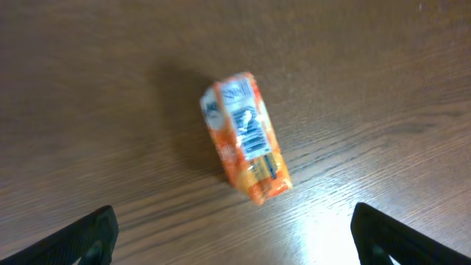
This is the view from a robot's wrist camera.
1. Take the small crinkled packet as the reference point: in the frame, is the barcode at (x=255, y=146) up or down from it?
down
2. Does shifting the gripper rightward move it away from the barcode?
Nope.
3. Will moving the gripper forward by 6.4 centimeters overshoot the barcode at the fingertips?
Yep.
4. Would 3 centimeters of travel straight ahead put the fingertips short of the small crinkled packet?
Yep.
